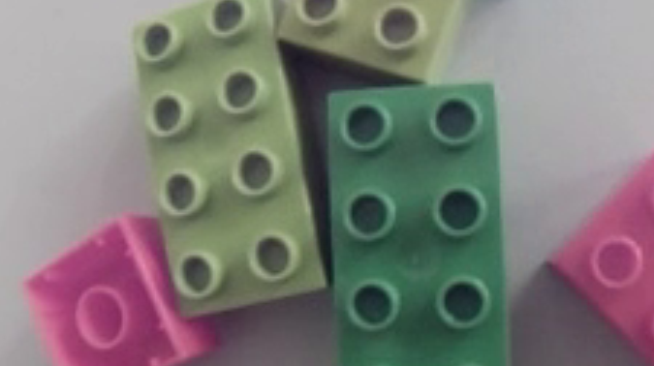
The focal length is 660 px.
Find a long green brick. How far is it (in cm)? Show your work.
Pixel: (420, 225)
Edge pixels: (336, 262), (501, 254)
Size in pixels = √((501 − 336)² + (262 − 254)²) = 165 px
Actual size ≈ 2.9 cm
Depth = focal length × actual size ÷ size in pixels = 660 × 2.9 ÷ 165 = 11.6 cm
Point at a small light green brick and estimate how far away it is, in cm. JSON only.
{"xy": [379, 4], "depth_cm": 11.7}
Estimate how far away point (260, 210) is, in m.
0.120
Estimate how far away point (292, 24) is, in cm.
11.9
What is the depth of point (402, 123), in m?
0.116
